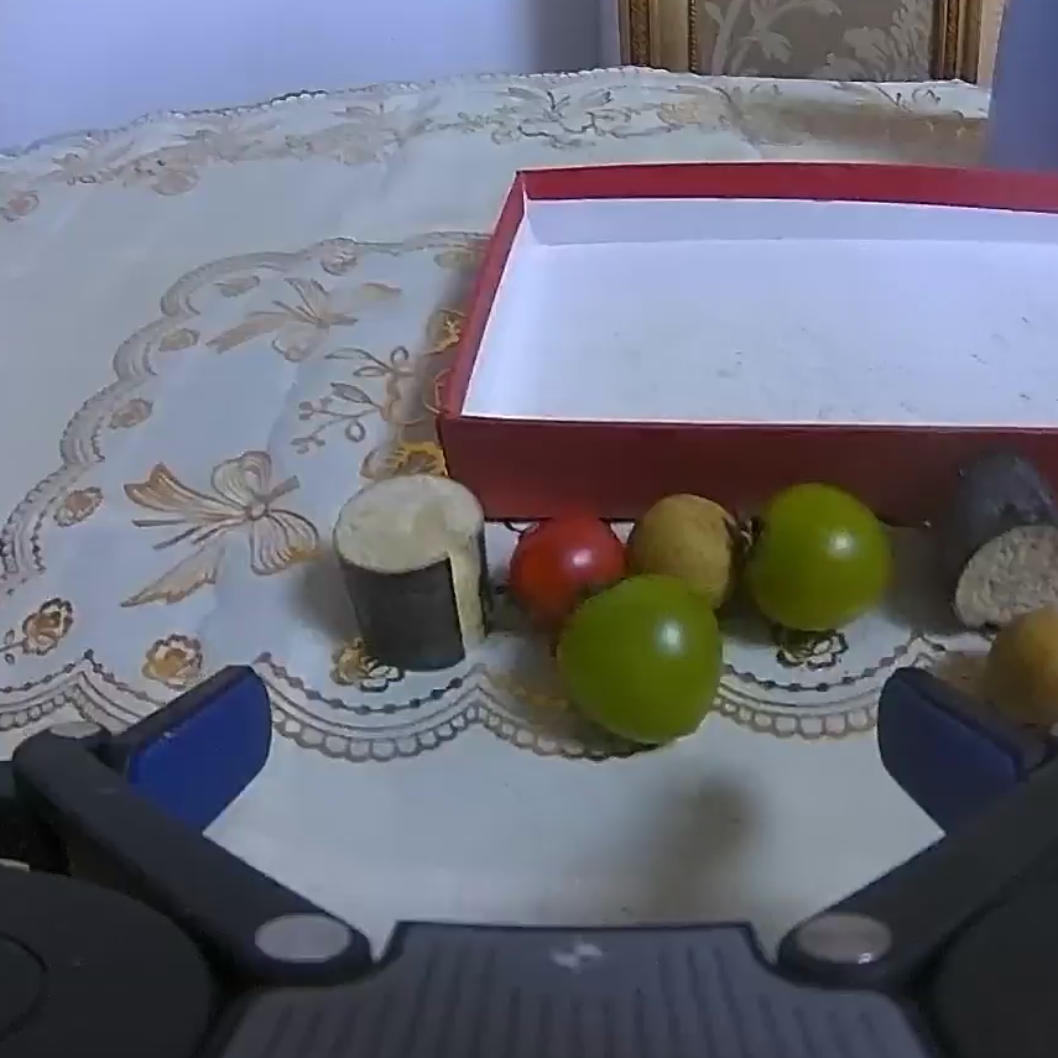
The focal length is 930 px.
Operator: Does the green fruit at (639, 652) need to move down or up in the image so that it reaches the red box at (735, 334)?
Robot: up
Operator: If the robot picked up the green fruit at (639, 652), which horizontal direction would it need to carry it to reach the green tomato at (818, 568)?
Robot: right
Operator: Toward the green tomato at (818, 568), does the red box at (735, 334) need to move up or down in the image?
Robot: down
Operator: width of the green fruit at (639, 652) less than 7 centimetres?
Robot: yes
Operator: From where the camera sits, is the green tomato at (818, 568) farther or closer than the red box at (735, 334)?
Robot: closer
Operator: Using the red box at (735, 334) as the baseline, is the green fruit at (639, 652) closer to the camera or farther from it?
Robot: closer
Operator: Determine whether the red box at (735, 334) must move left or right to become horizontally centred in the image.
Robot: left
